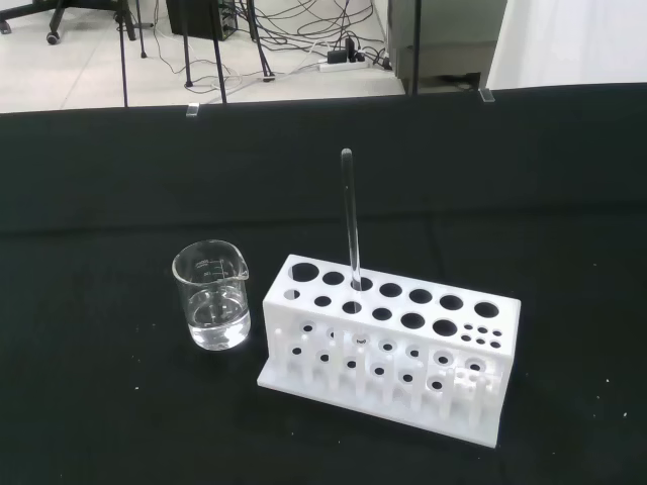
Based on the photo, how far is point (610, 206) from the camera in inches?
31.74

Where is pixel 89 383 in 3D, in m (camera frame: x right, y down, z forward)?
(-0.235, 0.139, 0.617)

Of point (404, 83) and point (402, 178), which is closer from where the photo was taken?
point (402, 178)

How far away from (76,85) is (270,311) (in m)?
2.616

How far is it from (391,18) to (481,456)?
222.0cm

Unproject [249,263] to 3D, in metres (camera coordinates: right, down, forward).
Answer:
(-0.093, 0.024, 0.743)

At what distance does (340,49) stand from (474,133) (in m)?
2.280

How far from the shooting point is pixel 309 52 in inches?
122.12

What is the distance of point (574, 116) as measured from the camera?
98.4cm

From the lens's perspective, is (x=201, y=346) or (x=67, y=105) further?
(x=67, y=105)

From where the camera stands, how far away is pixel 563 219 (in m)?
0.789

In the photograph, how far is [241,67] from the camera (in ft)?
9.801

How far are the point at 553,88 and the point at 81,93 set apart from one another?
2.290 m

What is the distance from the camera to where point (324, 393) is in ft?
1.939

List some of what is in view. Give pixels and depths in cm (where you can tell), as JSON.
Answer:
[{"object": "glass rod", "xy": [350, 218]}, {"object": "white test tube rack", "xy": [389, 348], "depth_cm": 55.4}, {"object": "beaker", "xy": [212, 296]}]

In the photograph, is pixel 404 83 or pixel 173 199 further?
pixel 404 83

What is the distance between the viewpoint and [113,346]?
2.141 feet

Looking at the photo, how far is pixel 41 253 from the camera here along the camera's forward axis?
2.526ft
